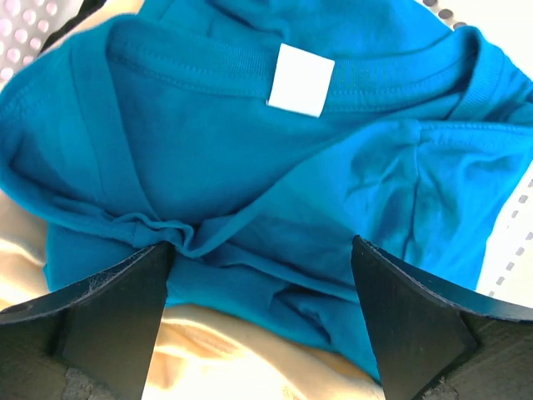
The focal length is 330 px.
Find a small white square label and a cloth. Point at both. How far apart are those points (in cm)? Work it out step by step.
Small white square label: at (302, 77), depth ≈ 13.8 cm
Cloth: at (156, 143), depth ≈ 13.9 cm
Difference in the image plane ≈ 6.9 cm
Depth difference = 13.9 − 13.8 = 0.1 cm
Distance = √(difference in the image plane² + depth difference²) = √(6.9² + 0.1²) = 6.9 cm
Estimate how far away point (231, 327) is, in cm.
13.9
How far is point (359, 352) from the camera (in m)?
0.14
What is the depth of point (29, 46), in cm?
17.9
